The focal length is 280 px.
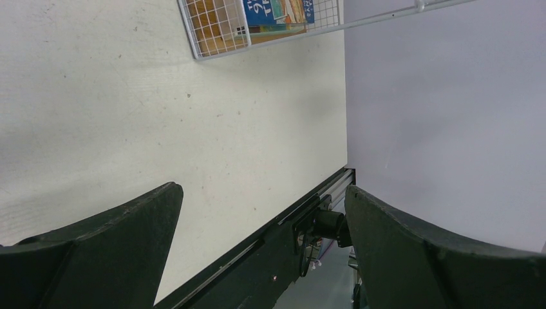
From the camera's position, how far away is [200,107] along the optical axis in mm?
344

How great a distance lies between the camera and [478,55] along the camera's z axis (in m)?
0.647

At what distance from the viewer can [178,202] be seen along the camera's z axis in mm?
147

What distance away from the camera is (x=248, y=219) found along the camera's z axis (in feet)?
1.448

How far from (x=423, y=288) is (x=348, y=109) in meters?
0.810

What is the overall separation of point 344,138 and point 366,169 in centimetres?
13.2

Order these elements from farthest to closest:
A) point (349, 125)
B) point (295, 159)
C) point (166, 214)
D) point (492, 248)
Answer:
point (349, 125), point (295, 159), point (166, 214), point (492, 248)

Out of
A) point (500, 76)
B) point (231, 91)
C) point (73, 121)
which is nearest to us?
point (73, 121)

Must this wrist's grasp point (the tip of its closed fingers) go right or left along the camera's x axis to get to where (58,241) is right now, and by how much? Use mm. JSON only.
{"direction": "left", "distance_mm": 50}

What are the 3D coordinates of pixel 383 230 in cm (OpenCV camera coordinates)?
(3.9, 2.5, 9.6)

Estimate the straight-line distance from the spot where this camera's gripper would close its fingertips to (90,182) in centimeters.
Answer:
18.0

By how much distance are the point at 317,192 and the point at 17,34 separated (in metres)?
0.577

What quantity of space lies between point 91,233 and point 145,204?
0.029 meters

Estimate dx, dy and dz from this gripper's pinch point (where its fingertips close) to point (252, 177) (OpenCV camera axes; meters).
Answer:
(-0.025, 0.015, 0.292)

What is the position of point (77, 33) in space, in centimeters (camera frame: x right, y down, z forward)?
(-16.0, -10.3, 22.8)

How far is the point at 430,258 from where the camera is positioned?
0.222ft

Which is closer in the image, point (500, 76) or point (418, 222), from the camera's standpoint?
point (418, 222)

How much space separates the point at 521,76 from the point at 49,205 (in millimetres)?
865

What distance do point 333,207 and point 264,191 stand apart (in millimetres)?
340

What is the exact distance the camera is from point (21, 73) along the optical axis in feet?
0.655

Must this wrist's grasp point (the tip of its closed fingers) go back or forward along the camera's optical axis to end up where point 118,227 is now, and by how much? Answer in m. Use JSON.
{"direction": "back", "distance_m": 0.060}

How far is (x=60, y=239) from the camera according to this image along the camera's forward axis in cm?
7.3

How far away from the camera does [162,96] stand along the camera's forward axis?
0.979 feet

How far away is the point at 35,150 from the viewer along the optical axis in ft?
0.684

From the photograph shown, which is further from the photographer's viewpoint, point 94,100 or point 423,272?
point 94,100

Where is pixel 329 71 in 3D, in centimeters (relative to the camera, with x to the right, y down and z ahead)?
(14.5, -21.5, 68.7)
